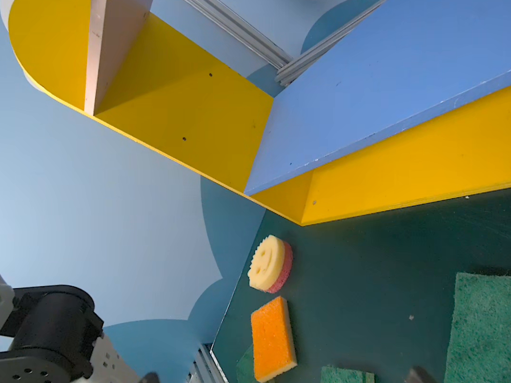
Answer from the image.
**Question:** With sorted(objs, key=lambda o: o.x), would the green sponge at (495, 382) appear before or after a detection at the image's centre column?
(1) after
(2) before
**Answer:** (1)

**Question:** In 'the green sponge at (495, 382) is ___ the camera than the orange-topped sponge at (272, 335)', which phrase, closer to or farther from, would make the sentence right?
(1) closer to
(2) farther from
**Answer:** (1)

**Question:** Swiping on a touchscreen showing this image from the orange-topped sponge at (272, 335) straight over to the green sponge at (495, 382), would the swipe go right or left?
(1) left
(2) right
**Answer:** (2)

